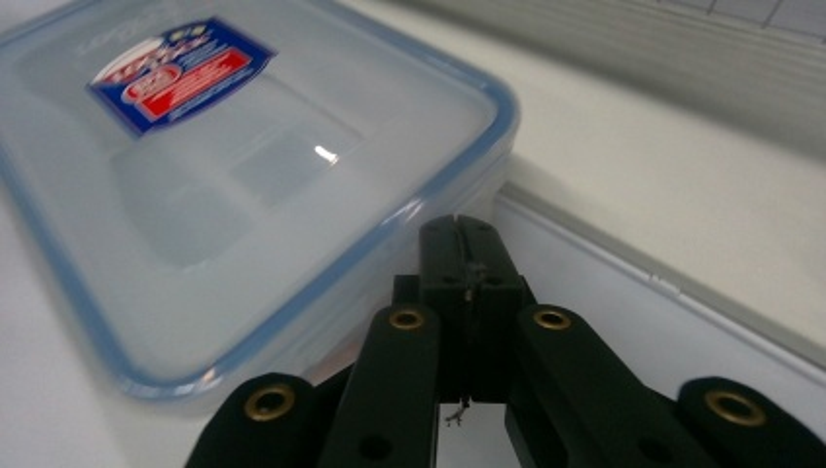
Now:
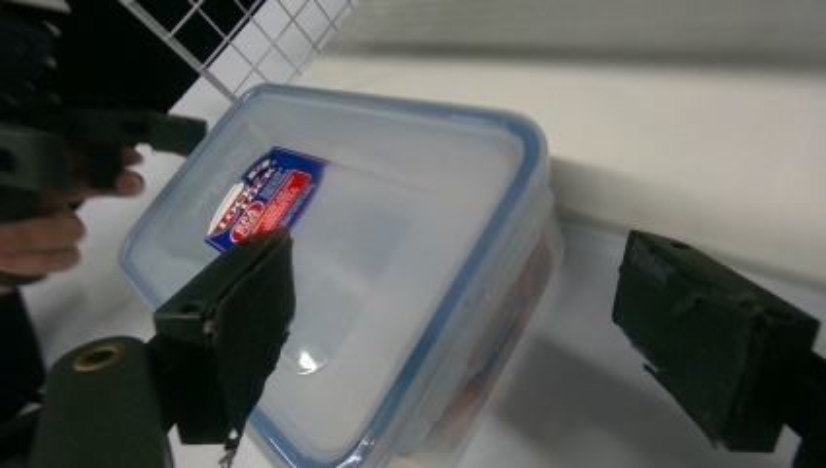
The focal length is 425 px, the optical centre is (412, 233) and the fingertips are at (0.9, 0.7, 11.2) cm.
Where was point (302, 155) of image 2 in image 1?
[249, 36]
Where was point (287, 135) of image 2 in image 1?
[237, 11]
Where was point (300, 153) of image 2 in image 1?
[248, 33]
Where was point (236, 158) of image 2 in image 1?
[162, 12]
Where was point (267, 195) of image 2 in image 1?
[190, 63]
